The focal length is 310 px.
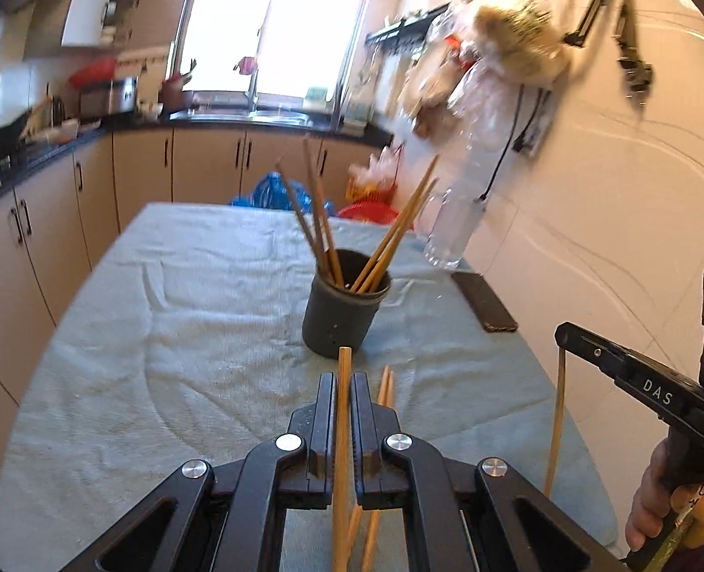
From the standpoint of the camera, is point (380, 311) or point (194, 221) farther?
point (194, 221)

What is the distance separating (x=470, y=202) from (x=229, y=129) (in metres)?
1.20

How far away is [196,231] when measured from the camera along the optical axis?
49.0 cm

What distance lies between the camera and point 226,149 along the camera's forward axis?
1277 millimetres

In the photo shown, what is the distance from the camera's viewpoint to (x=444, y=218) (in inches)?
22.60

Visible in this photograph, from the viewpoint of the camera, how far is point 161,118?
116.2 centimetres

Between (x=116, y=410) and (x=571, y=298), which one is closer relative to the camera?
(x=116, y=410)

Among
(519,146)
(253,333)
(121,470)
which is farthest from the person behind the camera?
(519,146)

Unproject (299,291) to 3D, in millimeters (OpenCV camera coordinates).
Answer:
(-74, 7, 428)

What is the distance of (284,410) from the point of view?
0.897ft

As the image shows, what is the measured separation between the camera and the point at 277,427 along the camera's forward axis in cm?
25.6

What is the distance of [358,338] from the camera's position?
339 millimetres

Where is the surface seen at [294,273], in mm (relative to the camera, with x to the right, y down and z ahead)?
(-86, -20, 461)

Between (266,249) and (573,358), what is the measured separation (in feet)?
2.03

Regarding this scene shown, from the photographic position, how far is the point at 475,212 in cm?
55.0

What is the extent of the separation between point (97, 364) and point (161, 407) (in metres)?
0.10

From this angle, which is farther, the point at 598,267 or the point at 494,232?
the point at 494,232

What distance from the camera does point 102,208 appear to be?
1.11 m

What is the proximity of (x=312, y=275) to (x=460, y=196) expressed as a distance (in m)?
0.36

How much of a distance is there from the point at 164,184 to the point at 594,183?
1687 mm

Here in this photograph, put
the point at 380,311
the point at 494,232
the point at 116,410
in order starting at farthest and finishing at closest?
the point at 494,232, the point at 380,311, the point at 116,410

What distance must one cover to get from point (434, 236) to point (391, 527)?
525 mm

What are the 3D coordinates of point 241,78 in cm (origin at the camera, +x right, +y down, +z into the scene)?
(-69.7, -135.9, 155.8)
